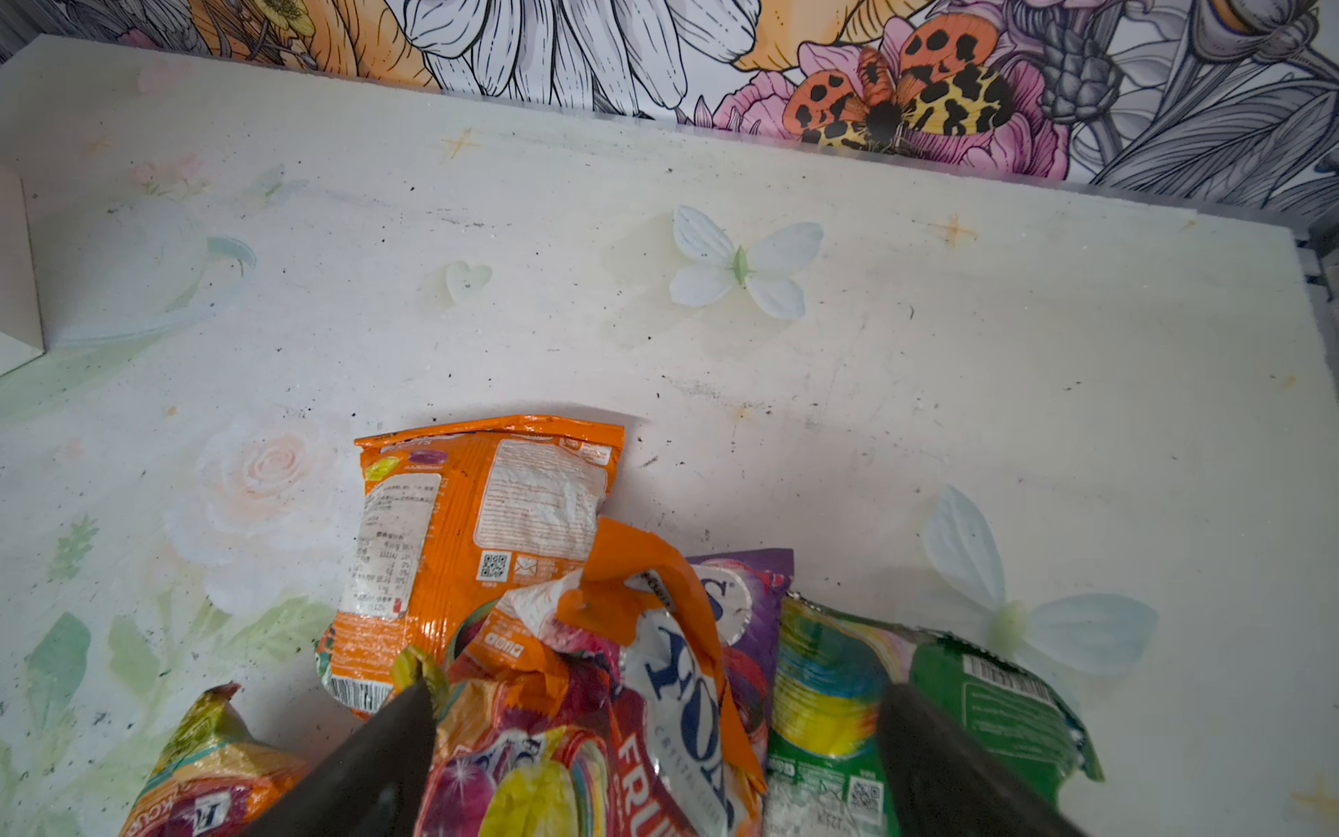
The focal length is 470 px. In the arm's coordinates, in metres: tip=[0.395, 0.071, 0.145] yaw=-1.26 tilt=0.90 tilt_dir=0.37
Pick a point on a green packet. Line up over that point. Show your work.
Green packet: at (844, 655)
Where the gripper would land: (661, 702)
Error right in the picture ≈ 0.071 m
Error up in the picture ≈ 0.013 m
Picture right, in the arm's axes = (cos(yaw), sin(yaw)) = (cos(-1.26), sin(-1.26)) = (0.306, -0.952)
Picture up, in the arm's axes = (-sin(yaw), cos(yaw)) = (0.952, 0.306)
Move = error right × picture right + error up × picture up = 0.071 × (0.306, -0.952) + 0.013 × (0.952, 0.306) = (0.034, -0.064) m
Goal = tip + move = (0.395, 0.071) + (0.034, -0.064) = (0.429, 0.007) m
Distance to move = √(0.034² + (-0.064)²) = 0.072 m
Lined up already (within 0.02 m)? 0.072 ≥ 0.02, so no
